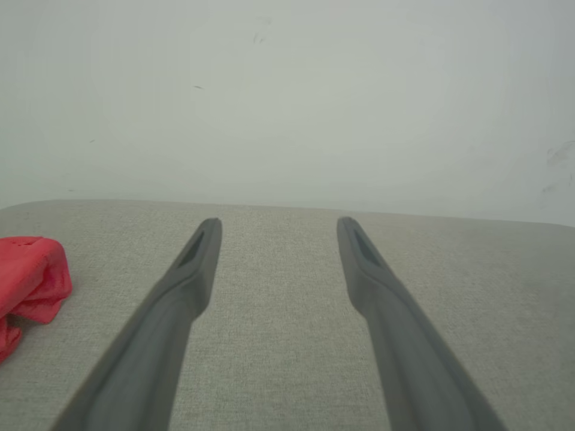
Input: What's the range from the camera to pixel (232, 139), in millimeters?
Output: It's roughly 588 millimeters from the lens.
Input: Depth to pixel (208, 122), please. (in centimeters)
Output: Looks like 56.8 centimeters.
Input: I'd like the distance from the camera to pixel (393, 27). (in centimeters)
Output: About 52.5 centimeters from the camera.
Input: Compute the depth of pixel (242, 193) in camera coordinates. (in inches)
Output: Its depth is about 25.3 inches.
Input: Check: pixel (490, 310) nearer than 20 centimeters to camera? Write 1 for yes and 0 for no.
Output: 0
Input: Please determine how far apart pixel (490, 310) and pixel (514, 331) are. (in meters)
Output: roughly 0.029 meters
